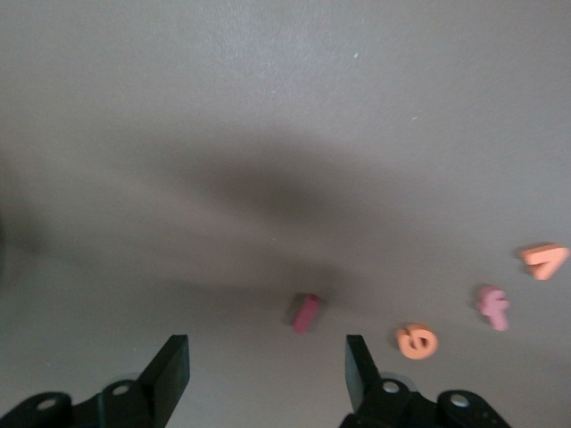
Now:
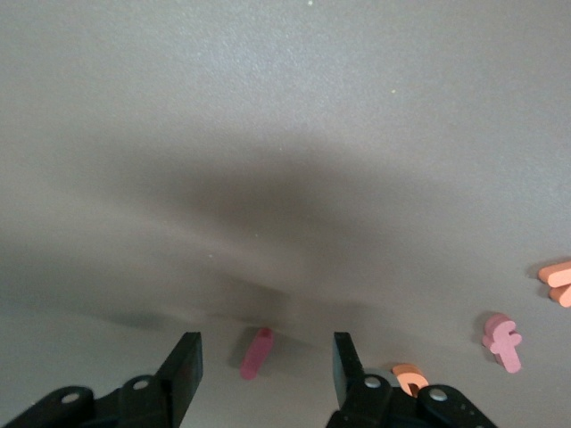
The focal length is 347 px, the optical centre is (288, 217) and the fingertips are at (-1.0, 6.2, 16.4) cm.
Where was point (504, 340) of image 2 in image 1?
[494, 305]
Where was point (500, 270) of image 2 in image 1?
[490, 251]
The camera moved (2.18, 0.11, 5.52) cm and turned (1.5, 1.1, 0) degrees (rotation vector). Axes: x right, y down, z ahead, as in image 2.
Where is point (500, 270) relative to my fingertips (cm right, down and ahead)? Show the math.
In image 1: (490, 251)
Lens distortion: small
With the camera's turn undone = (490, 251) rotated by (-1.5, -1.1, 0) degrees = (482, 260)
Shift in x = 482 - 500 = -18 px
Pixels from centre = 482 - 288 = 194 px
Depth = (focal length * move right - pixels from centre * move ahead) / shift = (347 * 2.18 - 194 * 5.52) / (-18) = (756.46 - 1070.88) / (-18) = -314.42 / (-18) = 17.5 cm
Right of the camera = (x - centre x) * depth / focal length = (500 - 288) * 17.5 / 347 = 10.7 cm
Down from the camera = (y - centre y) * depth / focal length = (270 - 217) * 17.5 / 347 = 2.7 cm
From the fingertips = (right, down, depth) - fingertips = (10.7, 2.7, 17.5) - (-1.0, 6.2, 16.4) = (11.7, -3.5, 1.1) cm
Would the fingertips close on that exact spot? no
